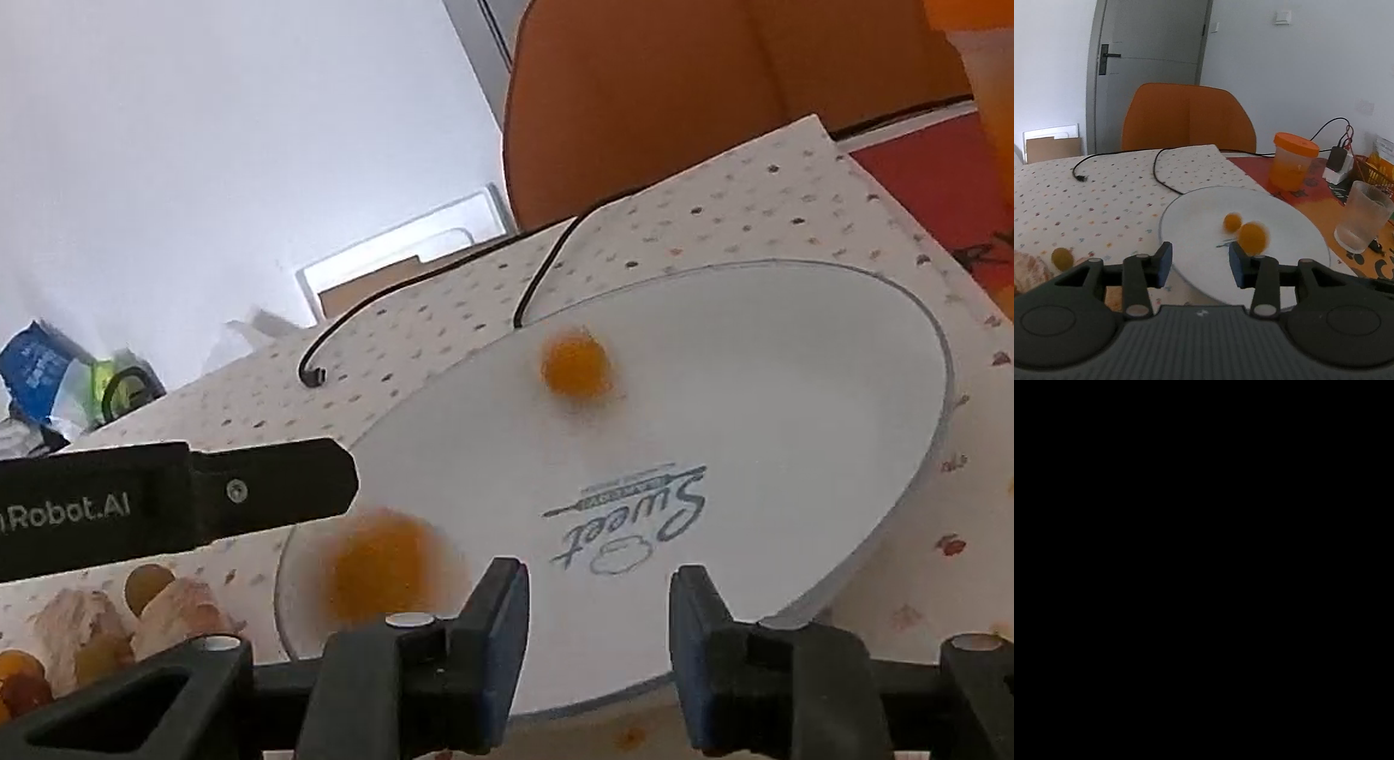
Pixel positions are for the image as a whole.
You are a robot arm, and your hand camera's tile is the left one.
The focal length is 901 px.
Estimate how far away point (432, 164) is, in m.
1.759
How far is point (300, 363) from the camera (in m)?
0.556
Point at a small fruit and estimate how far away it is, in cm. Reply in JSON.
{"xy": [576, 362], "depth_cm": 32.6}
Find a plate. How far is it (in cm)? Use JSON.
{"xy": [846, 369], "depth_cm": 26.4}
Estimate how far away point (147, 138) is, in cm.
171.0
